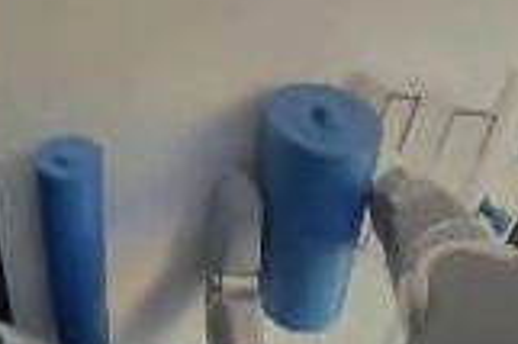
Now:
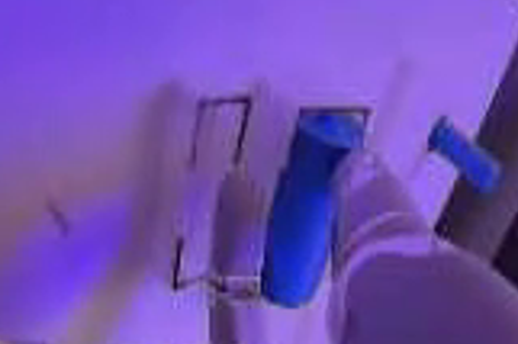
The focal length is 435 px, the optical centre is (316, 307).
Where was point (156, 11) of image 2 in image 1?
[356, 9]
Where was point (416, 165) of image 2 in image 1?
[511, 169]
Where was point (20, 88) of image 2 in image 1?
[255, 53]
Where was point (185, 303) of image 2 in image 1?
hidden
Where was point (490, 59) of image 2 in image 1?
out of view
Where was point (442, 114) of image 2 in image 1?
out of view
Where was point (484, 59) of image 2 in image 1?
out of view
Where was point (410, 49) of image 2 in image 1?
out of view
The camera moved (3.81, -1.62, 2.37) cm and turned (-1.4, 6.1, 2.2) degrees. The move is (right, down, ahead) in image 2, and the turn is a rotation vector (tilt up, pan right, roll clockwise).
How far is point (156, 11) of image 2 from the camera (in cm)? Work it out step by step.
Match in image 1: (356, 9)
Lens distortion: too large to triangulate
Depth ≈ 9.8 cm
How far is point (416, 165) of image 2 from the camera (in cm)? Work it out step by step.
Match in image 1: (511, 169)
Lens distortion: too large to triangulate
Depth ≈ 26.0 cm
